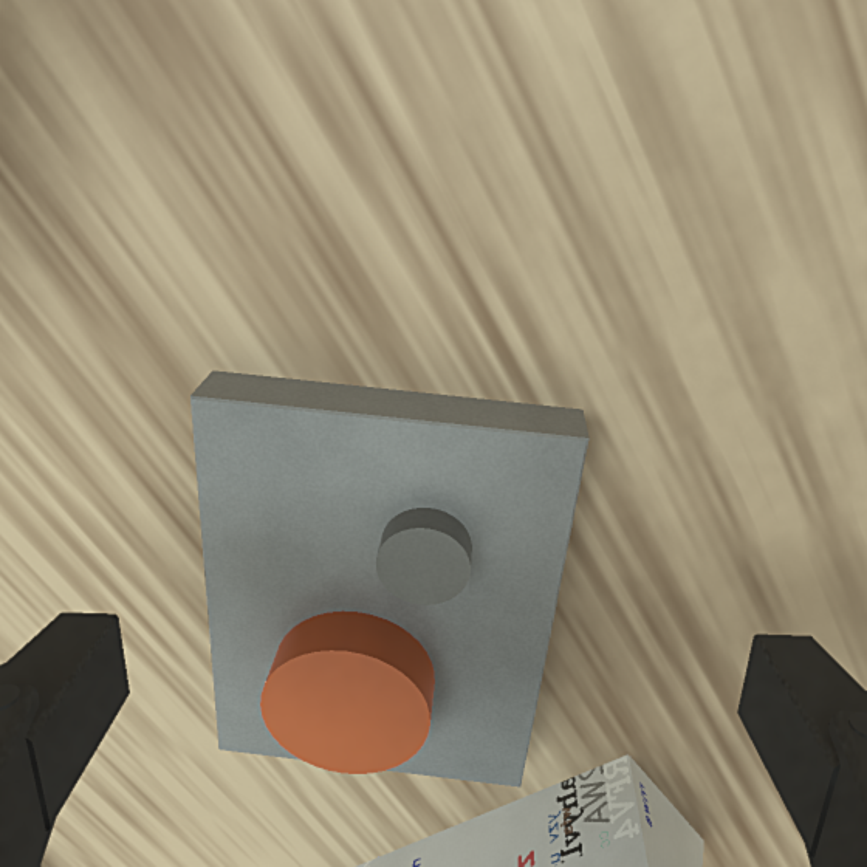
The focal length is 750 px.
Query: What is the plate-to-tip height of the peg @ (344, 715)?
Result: 0.5 inches
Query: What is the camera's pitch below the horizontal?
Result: 62 degrees
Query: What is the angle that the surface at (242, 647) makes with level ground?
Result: 0 degrees
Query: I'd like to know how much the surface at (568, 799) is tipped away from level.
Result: 90 degrees
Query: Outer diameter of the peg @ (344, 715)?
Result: 1.5 inches
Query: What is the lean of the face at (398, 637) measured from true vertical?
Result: 1 degree
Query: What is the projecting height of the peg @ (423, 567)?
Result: 0.3 inches
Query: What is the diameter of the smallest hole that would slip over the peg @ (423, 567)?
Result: 0.8 inches
